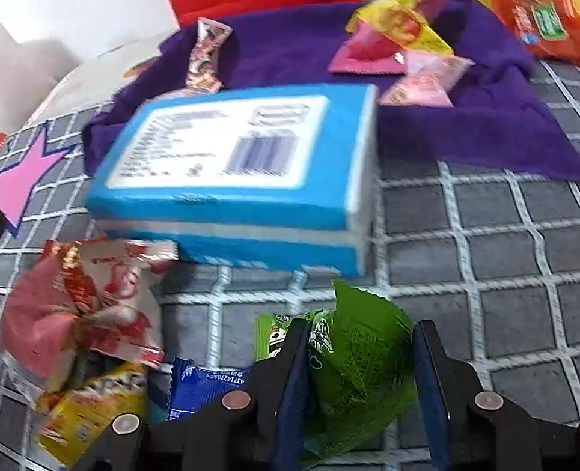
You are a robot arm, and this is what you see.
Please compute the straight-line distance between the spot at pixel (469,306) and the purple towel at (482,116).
112 mm
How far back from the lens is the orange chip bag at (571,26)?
237 mm
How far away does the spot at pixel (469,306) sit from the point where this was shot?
156 mm
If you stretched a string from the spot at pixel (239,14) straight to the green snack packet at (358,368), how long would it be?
406 mm
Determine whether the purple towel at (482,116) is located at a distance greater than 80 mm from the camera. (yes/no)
yes
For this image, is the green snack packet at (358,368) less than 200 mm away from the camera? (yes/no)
yes
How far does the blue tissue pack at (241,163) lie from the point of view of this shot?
165 mm
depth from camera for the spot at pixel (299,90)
190 mm
